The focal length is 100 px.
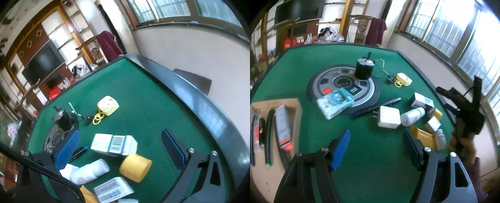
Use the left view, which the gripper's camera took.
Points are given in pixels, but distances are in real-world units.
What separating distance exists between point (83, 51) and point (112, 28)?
77.4 cm

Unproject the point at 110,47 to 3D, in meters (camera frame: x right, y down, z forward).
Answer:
(-0.113, -0.634, 0.959)

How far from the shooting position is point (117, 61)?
0.540m

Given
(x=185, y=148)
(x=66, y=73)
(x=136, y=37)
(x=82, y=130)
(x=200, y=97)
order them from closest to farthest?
1. (x=185, y=148)
2. (x=200, y=97)
3. (x=82, y=130)
4. (x=136, y=37)
5. (x=66, y=73)

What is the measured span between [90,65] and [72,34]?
823 mm

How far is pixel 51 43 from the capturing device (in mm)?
1312

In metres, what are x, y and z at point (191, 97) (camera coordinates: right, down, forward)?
(0.153, -0.012, 0.168)

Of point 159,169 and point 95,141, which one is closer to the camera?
point 159,169

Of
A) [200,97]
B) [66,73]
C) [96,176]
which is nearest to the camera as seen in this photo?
[96,176]

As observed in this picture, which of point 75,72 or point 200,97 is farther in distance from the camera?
point 75,72

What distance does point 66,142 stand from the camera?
0.246 feet

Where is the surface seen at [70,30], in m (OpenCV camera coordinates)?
(-1.007, -1.469, 1.356)

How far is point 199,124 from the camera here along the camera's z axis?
0.427ft

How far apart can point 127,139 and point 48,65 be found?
232.5 centimetres

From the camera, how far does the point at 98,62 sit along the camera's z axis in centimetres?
111.8

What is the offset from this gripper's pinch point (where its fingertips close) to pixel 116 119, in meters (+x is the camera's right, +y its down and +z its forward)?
(-0.011, 0.002, 0.100)

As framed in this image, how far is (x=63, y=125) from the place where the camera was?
262 millimetres

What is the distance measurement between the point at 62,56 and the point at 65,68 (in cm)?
30.0

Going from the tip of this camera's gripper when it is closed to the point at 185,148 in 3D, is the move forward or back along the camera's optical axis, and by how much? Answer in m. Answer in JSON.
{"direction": "back", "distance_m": 0.065}

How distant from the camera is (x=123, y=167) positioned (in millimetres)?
109

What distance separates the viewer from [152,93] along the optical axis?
9.37 inches

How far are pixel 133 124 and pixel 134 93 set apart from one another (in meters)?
0.103

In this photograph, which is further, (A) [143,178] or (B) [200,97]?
(B) [200,97]

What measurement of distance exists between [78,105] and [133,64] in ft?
0.973

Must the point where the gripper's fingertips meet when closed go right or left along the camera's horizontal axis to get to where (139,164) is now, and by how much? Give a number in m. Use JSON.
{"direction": "right", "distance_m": 0.023}

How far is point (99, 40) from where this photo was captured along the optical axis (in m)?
0.917

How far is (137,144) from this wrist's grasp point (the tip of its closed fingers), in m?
0.060
